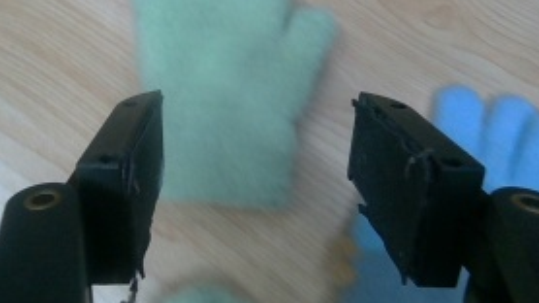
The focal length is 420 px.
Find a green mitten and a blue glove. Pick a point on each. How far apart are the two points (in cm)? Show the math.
Green mitten: at (223, 68), depth: about 16.9 cm
Blue glove: at (526, 146), depth: about 16.9 cm
Gap in the image plane: about 12.6 cm
Depth gap = 16.9 - 16.9 = 0.0 cm
Distance = sqrt(gap in the image plane^2 + depth gap^2) = sqrt(12.6^2 + 0.0^2) = 12.6 cm
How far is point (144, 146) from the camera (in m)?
0.083
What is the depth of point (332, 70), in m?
0.191
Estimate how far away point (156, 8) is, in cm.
17.7
